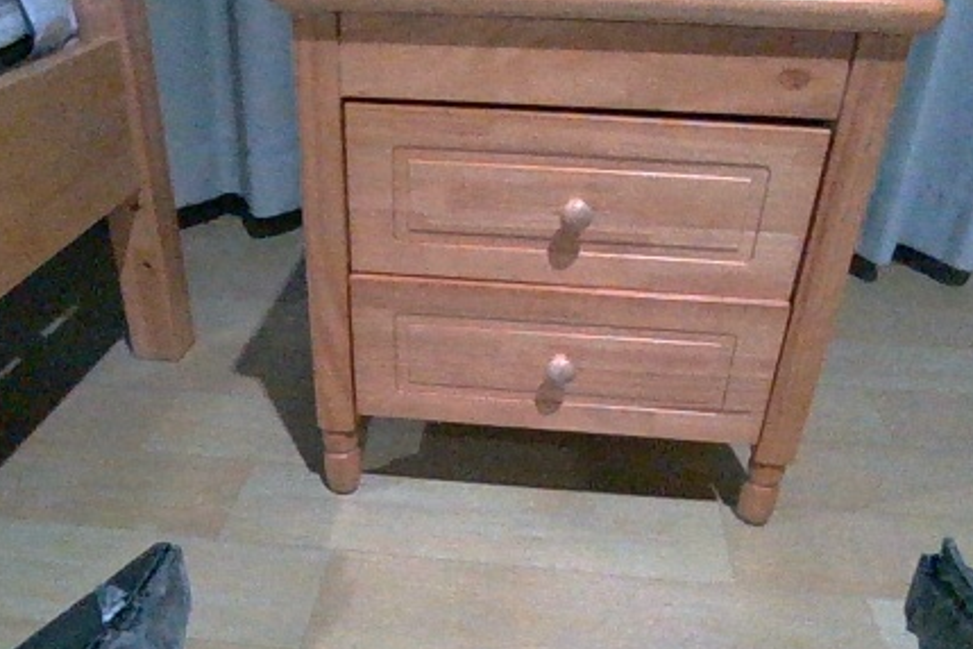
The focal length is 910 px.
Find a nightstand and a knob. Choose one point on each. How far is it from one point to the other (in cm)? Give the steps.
Nightstand: pixel (588, 166), depth ≈ 69.3 cm
Knob: pixel (563, 371), depth ≈ 77.3 cm
Offset across the image ≈ 15.5 cm
Depth offset = 77.3 − 69.3 = 8.0 cm
Distance = √(offset across the image² + depth offset²) = √(15.5² + 8.0²) = 17.4 cm
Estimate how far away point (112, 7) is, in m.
0.849
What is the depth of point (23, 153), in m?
0.745
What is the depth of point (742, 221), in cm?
70.3
